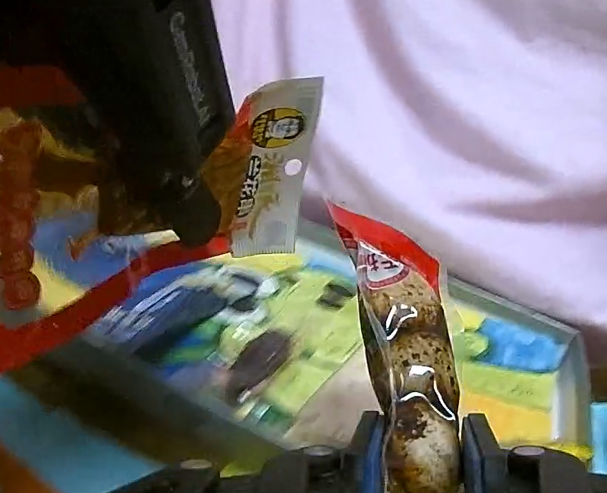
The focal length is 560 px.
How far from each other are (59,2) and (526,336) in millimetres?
403

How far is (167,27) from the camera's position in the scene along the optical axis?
92 mm

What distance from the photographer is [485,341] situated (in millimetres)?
402

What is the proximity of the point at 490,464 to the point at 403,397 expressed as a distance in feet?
0.119

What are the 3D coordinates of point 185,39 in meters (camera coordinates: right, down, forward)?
(-0.023, -0.038, 0.099)

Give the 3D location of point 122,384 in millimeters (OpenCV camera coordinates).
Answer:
(-90, 64, 259)

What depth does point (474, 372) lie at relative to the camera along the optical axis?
0.368m

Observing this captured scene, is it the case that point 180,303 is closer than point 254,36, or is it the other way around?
point 180,303

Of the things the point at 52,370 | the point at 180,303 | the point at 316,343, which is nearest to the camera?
the point at 52,370

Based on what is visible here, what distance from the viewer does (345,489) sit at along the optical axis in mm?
93

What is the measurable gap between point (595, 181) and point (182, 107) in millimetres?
411

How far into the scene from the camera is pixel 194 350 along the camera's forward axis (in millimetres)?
329

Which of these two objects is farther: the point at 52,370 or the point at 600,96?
the point at 600,96

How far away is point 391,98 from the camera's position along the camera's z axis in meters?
0.497

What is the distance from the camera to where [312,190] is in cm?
48.9

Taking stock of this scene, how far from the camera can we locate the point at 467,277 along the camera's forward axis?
43.7cm

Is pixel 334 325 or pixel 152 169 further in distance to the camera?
pixel 334 325

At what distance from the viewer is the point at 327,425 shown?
0.246m

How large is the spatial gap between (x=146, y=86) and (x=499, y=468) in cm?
9.8

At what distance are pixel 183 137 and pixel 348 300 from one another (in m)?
0.325

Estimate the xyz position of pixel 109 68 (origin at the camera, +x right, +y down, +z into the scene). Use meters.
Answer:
(-0.036, -0.032, 0.095)

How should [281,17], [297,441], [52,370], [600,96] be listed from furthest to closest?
1. [281,17]
2. [600,96]
3. [52,370]
4. [297,441]

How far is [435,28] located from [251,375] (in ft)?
1.174
